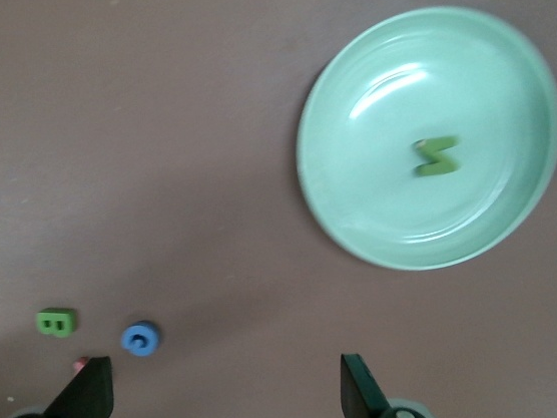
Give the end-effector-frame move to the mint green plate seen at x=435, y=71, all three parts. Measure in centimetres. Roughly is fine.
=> right by 16, up by 16, forward by 16
